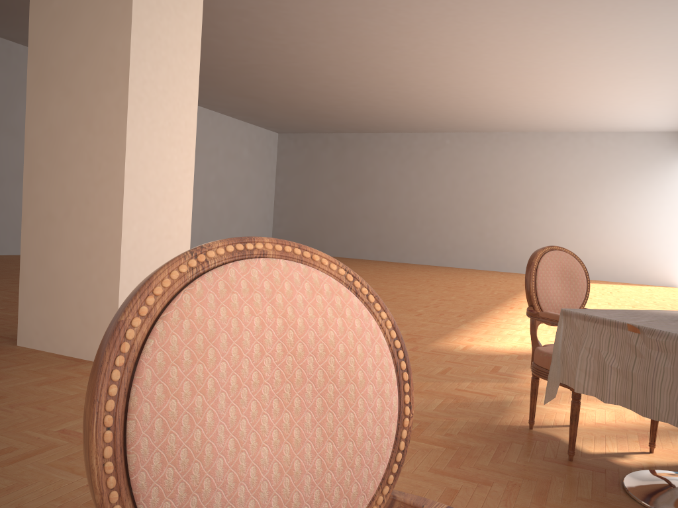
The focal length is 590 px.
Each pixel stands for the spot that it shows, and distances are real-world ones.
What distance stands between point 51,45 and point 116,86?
634 millimetres

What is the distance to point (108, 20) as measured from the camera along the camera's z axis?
3.59m

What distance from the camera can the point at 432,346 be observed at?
4.98m

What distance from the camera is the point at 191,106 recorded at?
4.08m

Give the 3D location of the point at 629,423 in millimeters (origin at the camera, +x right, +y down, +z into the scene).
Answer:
(1567, 878, 3169)

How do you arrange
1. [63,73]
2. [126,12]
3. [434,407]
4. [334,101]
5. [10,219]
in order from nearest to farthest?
[434,407]
[126,12]
[63,73]
[10,219]
[334,101]

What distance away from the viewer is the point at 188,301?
0.60 m

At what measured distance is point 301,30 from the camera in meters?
9.20

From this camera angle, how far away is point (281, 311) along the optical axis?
652 mm

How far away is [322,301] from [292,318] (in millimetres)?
47

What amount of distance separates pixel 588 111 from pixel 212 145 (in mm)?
9852

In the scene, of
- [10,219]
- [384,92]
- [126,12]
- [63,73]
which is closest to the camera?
[126,12]

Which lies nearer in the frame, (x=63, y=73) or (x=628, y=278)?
(x=63, y=73)

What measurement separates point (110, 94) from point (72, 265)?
1107 millimetres

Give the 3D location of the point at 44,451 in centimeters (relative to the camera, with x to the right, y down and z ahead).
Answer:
(-115, 74, 229)

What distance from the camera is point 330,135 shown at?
19.1 meters

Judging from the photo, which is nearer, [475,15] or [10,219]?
[475,15]

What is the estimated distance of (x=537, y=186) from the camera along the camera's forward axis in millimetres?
16483

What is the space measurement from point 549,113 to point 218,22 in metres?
8.42

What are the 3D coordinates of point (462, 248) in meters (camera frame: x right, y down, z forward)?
(3.66, -0.38, 17.41)

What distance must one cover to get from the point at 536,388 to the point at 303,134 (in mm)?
17381

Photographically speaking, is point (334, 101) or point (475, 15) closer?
point (475, 15)

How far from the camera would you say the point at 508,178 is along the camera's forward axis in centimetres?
1681
